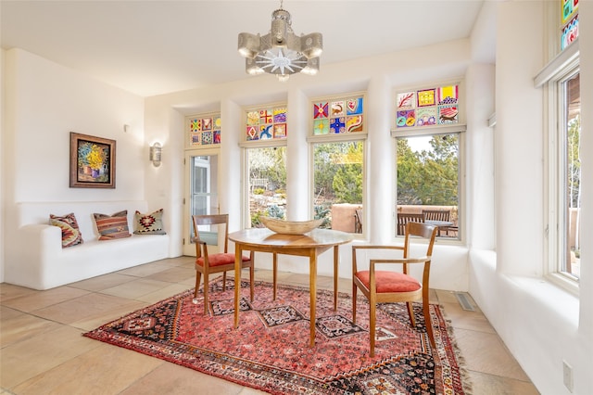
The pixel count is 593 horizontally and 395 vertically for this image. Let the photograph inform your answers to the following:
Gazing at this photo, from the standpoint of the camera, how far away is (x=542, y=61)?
1.98 meters

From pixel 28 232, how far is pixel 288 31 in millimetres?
3741

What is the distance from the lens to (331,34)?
3.14 metres

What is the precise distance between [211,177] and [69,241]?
2206mm

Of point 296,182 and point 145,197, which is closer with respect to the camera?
point 296,182

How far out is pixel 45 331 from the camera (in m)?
2.22

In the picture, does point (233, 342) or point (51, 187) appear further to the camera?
point (51, 187)

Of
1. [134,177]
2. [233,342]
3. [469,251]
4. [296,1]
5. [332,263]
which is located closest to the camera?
[233,342]

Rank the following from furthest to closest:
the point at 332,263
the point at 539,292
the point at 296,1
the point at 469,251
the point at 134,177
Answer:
the point at 134,177 > the point at 332,263 > the point at 469,251 > the point at 296,1 > the point at 539,292

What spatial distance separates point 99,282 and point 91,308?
95 centimetres

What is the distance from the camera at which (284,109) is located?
4387 mm

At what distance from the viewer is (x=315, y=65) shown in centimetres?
218

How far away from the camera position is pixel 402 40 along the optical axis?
3238mm

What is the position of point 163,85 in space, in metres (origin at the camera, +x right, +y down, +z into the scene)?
(-2.20, -1.85, 4.60)

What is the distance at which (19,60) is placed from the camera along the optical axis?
345 centimetres

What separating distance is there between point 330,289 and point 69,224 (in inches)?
136

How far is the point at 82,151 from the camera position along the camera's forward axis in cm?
417

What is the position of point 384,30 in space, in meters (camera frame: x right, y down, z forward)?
(0.96, -1.84, 3.05)

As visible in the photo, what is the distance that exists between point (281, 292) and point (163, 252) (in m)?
2.68

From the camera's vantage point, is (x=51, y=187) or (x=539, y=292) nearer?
(x=539, y=292)

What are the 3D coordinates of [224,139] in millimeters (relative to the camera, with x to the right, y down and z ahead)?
(-1141, -920, 4422)

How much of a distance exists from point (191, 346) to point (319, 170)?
2.81 metres

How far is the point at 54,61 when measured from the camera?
12.4 feet
